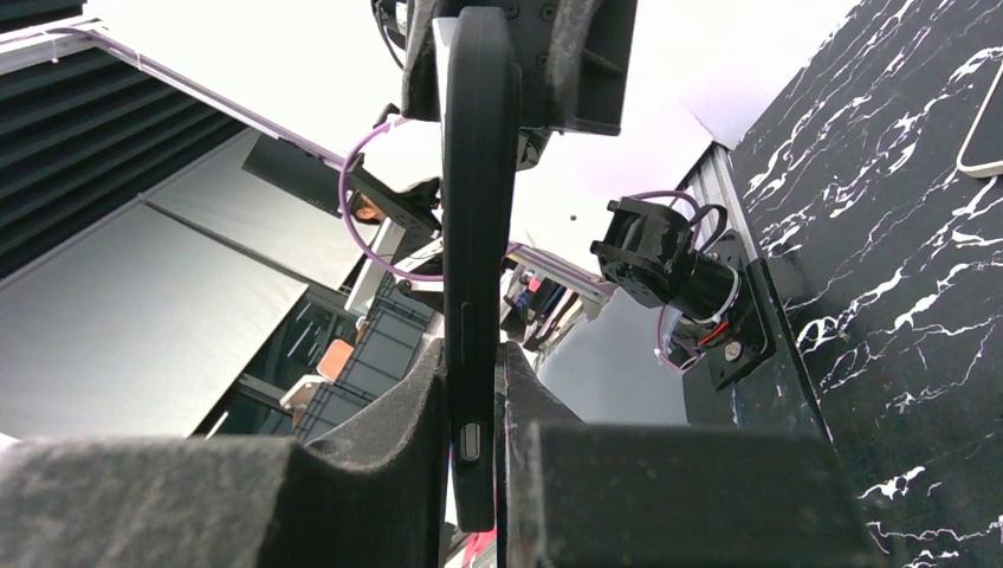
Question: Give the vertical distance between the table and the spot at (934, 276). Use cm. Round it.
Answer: It's 0 centimetres up.

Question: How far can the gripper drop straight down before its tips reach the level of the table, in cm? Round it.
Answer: The drop is 26 centimetres.

